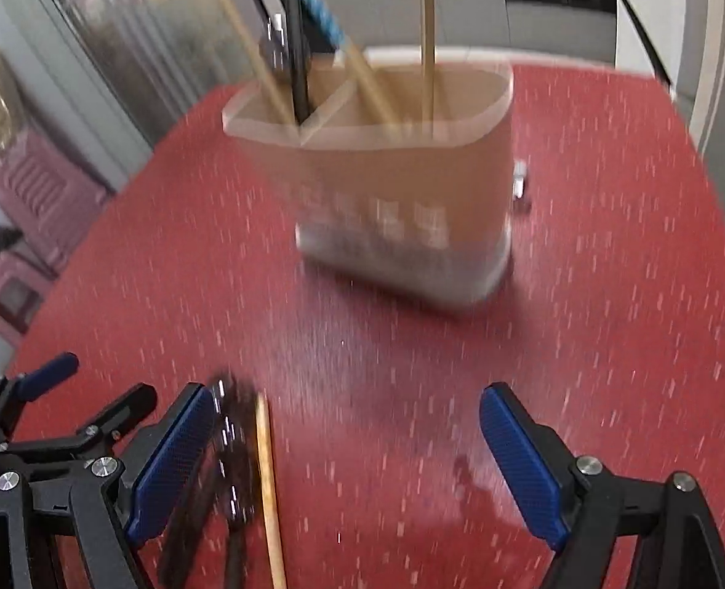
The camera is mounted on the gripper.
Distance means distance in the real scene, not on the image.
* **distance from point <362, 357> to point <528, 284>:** 5 inches
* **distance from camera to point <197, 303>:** 12 inches
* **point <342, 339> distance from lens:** 10 inches
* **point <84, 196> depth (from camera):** 46 inches
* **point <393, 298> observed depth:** 10 inches
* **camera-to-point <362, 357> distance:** 9 inches
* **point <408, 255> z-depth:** 8 inches
